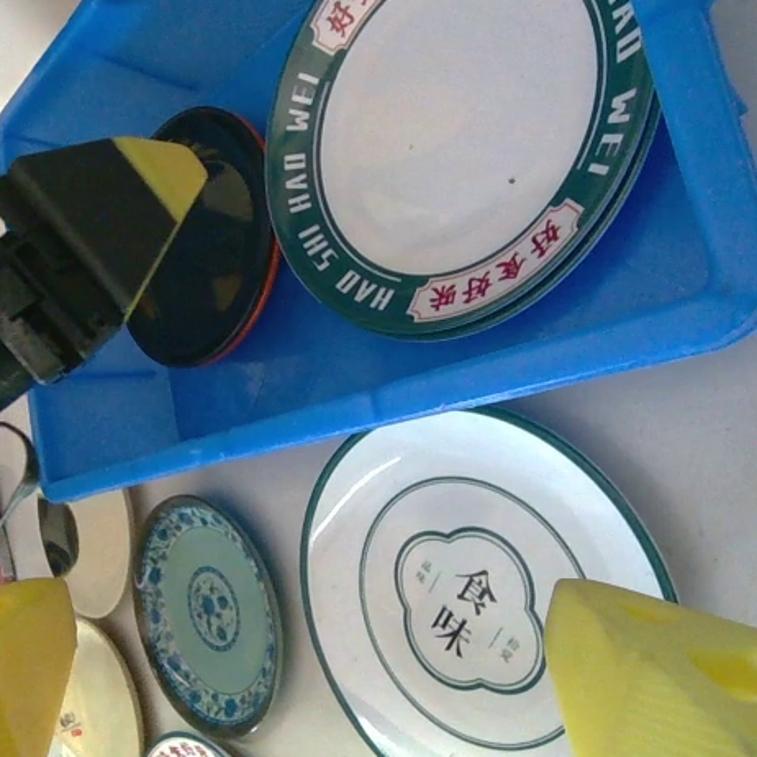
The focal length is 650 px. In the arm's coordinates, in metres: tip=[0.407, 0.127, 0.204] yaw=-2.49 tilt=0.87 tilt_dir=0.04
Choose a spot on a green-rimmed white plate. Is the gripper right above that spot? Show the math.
Green-rimmed white plate: pixel (462, 145)
Going straight down, the gripper lands at: (674, 472)
Gap right in the image ≈ -0.078 m
Gap up in the image ≈ 0.131 m
Image right, in the arm's axes = (cos(yaw), sin(yaw)) = (cos(-2.49), sin(-2.49)) = (-0.795, -0.606)
Image up, in the arm's axes = (-sin(yaw), cos(yaw)) = (0.606, -0.795)
Move = gap right * image right + gap up * image up = -0.078 * (-0.795, -0.606) + 0.131 * (0.606, -0.795) = (0.141, -0.057) m
Goal = tip + move = (0.407, 0.127) + (0.141, -0.057) = (0.548, 0.070) m
Length of the move = sqrt(0.141^2 + (-0.057)^2) = 0.152 m
Lined up (within 0.02 m)? 0.152 >= 0.02, so no
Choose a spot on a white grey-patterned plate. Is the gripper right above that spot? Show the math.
White grey-patterned plate: pixel (487, 593)
Going straight down, the gripper lands at: (674, 472)
Gap right in the image ≈ -0.070 m
Gap up in the image ≈ -0.061 m
Image right, in the arm's axes = (cos(yaw), sin(yaw)) = (cos(-2.49), sin(-2.49)) = (-0.795, -0.606)
Image up, in the arm's axes = (-sin(yaw), cos(yaw)) = (0.606, -0.795)
Move = gap right * image right + gap up * image up = -0.070 * (-0.795, -0.606) + (-0.061) * (0.606, -0.795) = (0.019, 0.091) m
Goal = tip + move = (0.407, 0.127) + (0.019, 0.091) = (0.426, 0.218) m
Length of the move = sqrt(0.019^2 + 0.091^2) = 0.093 m
Lined up (within 0.02 m)? 0.093 >= 0.02, so no
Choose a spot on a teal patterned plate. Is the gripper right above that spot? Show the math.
Teal patterned plate: pixel (207, 611)
Going straight down, the gripper lands at: (674, 472)
Gap right in the image ≈ -0.270 m
Gap up in the image ≈ -0.123 m
Image right, in the arm's axes = (cos(yaw), sin(yaw)) = (cos(-2.49), sin(-2.49)) = (-0.795, -0.606)
Image up, in the arm's axes = (-sin(yaw), cos(yaw)) = (0.606, -0.795)
Move = gap right * image right + gap up * image up = -0.270 * (-0.795, -0.606) + (-0.123) * (0.606, -0.795) = (0.140, 0.261) m
Goal = tip + move = (0.407, 0.127) + (0.140, 0.261) = (0.547, 0.388) m
Length of the move = sqrt(0.140^2 + 0.261^2) = 0.296 m
Lined up (within 0.02 m)? 0.296 >= 0.02, so no
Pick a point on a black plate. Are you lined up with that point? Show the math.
Black plate: pixel (210, 236)
Going straight down, the gripper lands at: (674, 472)
Gap right in the image ≈ -0.232 m
Gap up in the image ≈ 0.111 m
Image right, in the arm's axes = (cos(yaw), sin(yaw)) = (cos(-2.49), sin(-2.49)) = (-0.795, -0.606)
Image up, in the arm's axes = (-sin(yaw), cos(yaw)) = (0.606, -0.795)
Move = gap right * image right + gap up * image up = -0.232 * (-0.795, -0.606) + 0.111 * (0.606, -0.795) = (0.252, 0.052) m
Goal = tip + move = (0.407, 0.127) + (0.252, 0.052) = (0.659, 0.179) m
Length of the move = sqrt(0.252^2 + 0.052^2) = 0.257 m
Lined up (within 0.02 m)? 0.257 >= 0.02, so no
